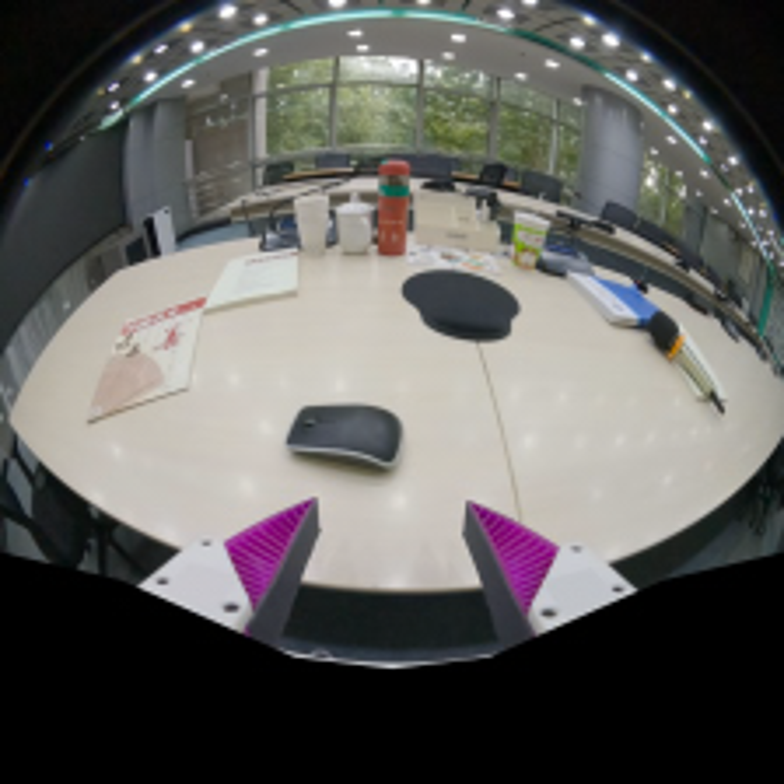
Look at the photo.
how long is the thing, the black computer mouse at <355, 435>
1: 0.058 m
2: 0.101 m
2
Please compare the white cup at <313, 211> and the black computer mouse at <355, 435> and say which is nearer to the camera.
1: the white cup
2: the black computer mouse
2
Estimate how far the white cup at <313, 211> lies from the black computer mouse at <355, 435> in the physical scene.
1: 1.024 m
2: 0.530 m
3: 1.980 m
2
